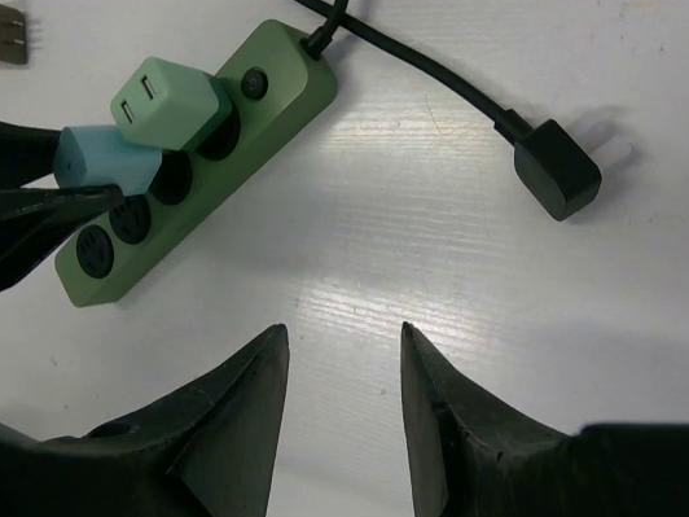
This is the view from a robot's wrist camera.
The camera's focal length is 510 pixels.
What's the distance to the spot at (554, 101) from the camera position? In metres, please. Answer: 0.230
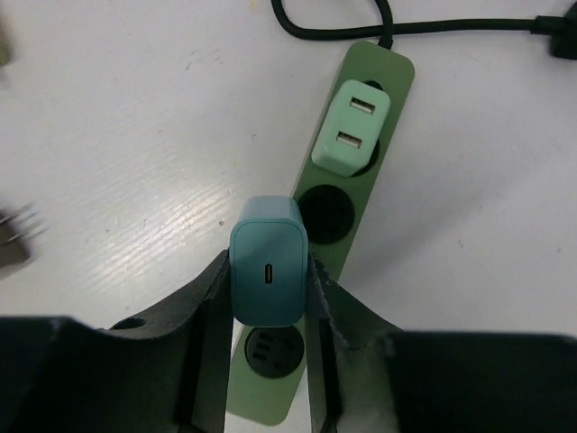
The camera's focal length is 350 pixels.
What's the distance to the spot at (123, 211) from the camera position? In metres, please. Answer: 0.242
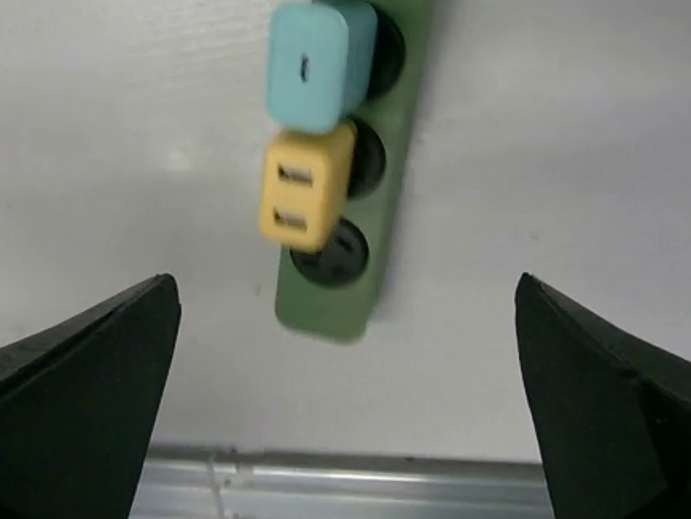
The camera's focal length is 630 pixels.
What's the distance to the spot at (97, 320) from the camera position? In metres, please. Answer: 0.116
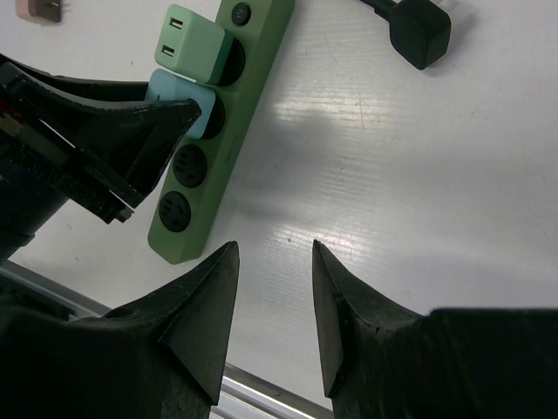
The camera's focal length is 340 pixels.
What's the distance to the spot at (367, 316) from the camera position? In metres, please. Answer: 0.072
